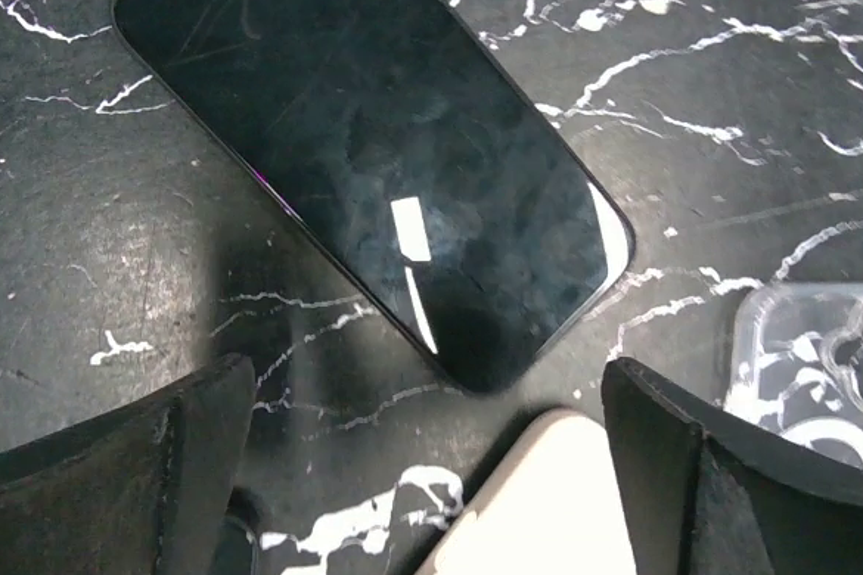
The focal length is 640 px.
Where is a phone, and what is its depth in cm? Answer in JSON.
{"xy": [289, 28], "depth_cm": 16.6}
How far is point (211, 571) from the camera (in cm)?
17.4
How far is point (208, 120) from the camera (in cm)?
16.5
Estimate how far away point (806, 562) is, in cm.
6.4
